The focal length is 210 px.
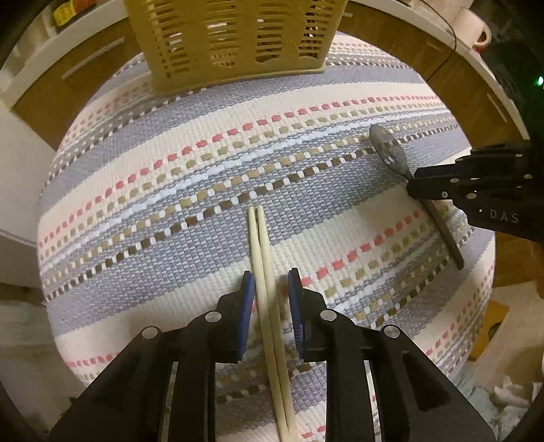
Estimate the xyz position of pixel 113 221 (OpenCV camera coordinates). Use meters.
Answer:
(-0.137, -0.003, 0.143)

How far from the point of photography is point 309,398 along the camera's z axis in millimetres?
123

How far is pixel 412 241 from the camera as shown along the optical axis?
0.530 ft

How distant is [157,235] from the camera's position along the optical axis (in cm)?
14.4

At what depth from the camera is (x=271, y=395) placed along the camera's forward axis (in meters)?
0.12

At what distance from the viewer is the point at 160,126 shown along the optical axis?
0.549 ft

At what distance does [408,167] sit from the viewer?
0.592ft

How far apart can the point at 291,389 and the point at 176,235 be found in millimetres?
150

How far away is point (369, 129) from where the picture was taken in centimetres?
18.6

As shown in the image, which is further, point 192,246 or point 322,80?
point 322,80

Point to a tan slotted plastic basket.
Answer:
(235, 41)

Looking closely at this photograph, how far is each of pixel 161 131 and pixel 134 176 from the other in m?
0.05

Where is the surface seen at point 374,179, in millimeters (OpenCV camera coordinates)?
(94, -42, 172)

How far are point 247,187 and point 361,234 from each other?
0.10m

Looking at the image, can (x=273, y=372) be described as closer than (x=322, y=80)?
Yes

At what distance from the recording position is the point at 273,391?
120mm

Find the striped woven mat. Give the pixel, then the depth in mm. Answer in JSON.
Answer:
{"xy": [170, 204], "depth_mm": 151}

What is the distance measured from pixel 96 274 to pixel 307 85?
0.28 meters

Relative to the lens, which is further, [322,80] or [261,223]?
[322,80]
